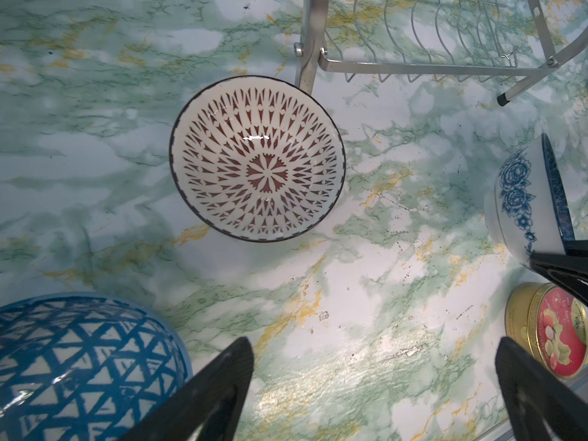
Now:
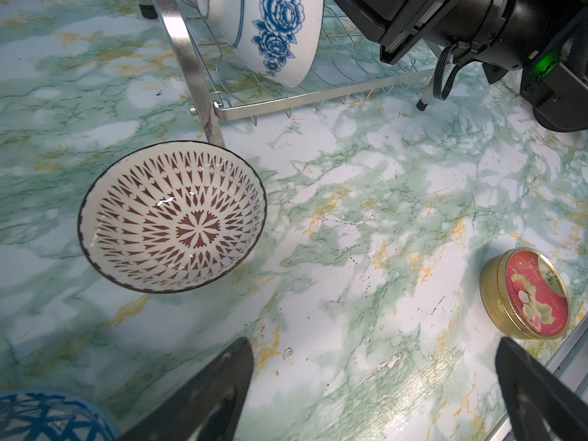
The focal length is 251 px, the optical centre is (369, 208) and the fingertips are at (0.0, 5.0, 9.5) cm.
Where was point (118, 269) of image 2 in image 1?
[199, 201]
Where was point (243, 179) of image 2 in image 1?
[323, 137]
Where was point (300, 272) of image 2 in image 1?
[349, 242]
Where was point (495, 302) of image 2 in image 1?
[519, 328]
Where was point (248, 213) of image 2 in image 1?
[318, 172]
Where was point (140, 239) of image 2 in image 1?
[215, 169]
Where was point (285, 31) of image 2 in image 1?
out of view
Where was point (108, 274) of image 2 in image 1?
[193, 205]
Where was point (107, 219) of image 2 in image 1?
[192, 144]
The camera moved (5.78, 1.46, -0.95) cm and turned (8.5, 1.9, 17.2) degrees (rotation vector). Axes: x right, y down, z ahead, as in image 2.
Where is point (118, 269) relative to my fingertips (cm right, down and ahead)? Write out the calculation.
Same point in image 1: (199, 201)
Lens distortion: small
Corrected for the turn = (199, 201) rotated by (-8.5, -1.9, -17.2) degrees = (194, 293)
Parallax in x = 194 − 118 = 76 px
Pixels from centre = 194 − 369 = -175 px
Depth = (focal length × move right − pixels from centre × move ahead) ÷ parallax = (251 × 5.78 − (-175) × (-0.95)) ÷ 76 = (1450.78 − 166.25) ÷ 76 = 1284.53 ÷ 76 = 16.9 cm
Right of the camera ≈ -17.0 cm
Down from the camera ≈ 3.9 cm
From the fingertips = (right, down, depth) − fingertips = (-17.0, 3.9, 16.9) − (0.0, 5.0, 9.5) = (-17.0, -1.1, 7.4) cm
If I closed now, would that point be between the fingertips? no
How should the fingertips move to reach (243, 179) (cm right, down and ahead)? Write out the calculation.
Same point in image 1: (323, 137)
Lens distortion: small
Corrected for the turn = (323, 137) rotated by (-8.5, -1.9, -17.2) degrees = (303, 192)
Parallax in x = 303 − 243 = 60 px
Pixels from centre = 303 − 369 = -66 px
Depth = (focal length × move right − pixels from centre × move ahead) ÷ parallax = (251 × 5.78 − (-66) × (-0.95)) ÷ 60 = (1450.78 − 62.7) ÷ 60 = 1388.08 ÷ 60 = 23.1 cm
Right of the camera = (x − centre x) × depth ÷ focal length = (243 − 369) × 23.1 ÷ 251 = -11.6 cm
Down from the camera = (y − centre y) × depth ÷ focal length = (179 − 208) × 23.1 ÷ 251 = -2.7 cm
From the fingertips = (right, down, depth) − fingertips = (-11.6, -2.7, 23.1) − (0.0, 5.0, 9.5) = (-11.6, -7.7, 13.6) cm
If I closed now, would that point be between the fingertips? no
